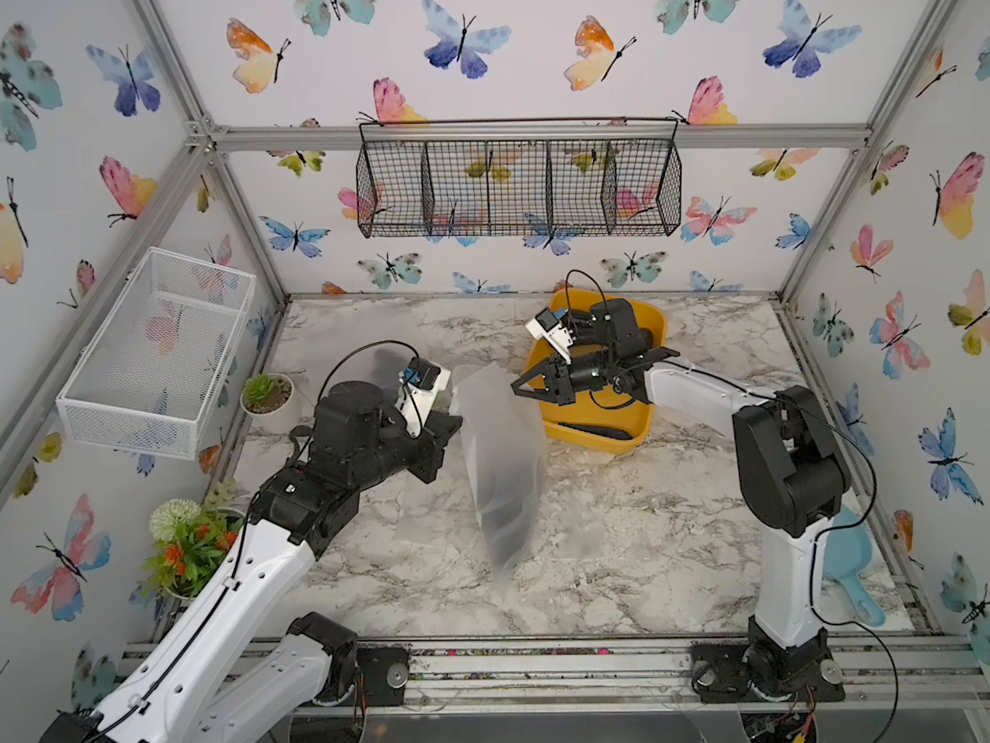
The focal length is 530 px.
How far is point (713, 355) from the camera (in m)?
1.12
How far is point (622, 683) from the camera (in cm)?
75.2
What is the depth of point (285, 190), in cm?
104.8
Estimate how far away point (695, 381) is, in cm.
65.4
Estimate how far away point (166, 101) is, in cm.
86.8
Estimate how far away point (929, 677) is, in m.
0.76
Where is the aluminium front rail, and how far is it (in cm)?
(634, 677), 76.4 cm
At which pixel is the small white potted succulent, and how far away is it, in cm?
(264, 399), 94.7 cm
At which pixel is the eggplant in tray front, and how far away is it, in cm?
(620, 435), 96.1 cm
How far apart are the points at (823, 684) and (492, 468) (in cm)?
54.7
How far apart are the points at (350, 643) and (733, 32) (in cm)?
105.0
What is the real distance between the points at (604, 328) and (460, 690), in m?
0.55
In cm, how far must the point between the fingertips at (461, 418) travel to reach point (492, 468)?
9.9
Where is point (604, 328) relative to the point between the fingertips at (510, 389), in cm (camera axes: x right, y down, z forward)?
14.0, -9.6, -6.6
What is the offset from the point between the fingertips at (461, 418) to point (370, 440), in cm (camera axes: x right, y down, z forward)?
-8.3, 0.1, -16.5
